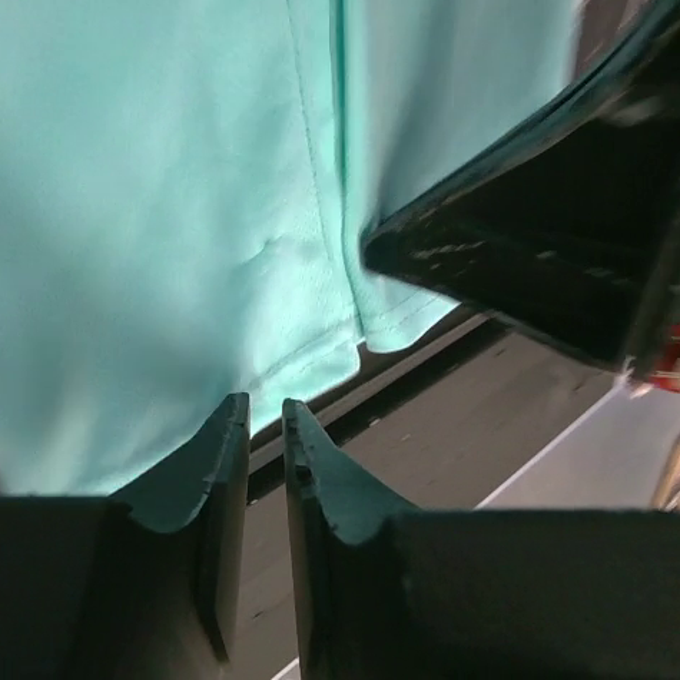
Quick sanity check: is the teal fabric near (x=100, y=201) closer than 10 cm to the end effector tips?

yes

